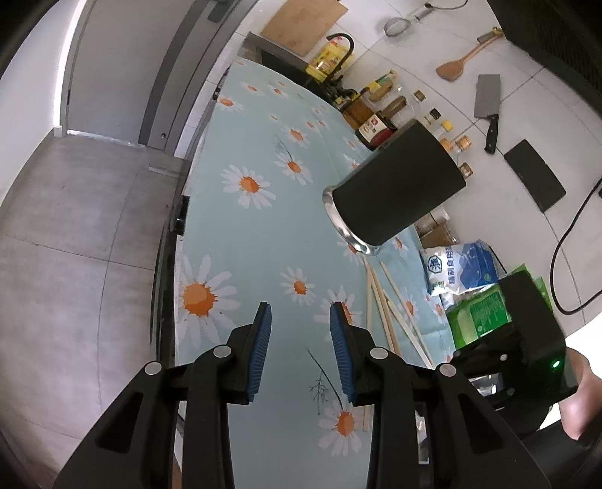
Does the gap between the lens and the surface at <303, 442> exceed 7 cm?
Yes.

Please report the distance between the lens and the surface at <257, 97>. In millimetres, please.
362 mm.

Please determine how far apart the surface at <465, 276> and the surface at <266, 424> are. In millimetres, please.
445 mm.

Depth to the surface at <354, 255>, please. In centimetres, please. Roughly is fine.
28 cm.

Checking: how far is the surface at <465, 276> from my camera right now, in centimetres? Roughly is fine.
38 cm.

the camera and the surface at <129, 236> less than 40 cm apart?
No.

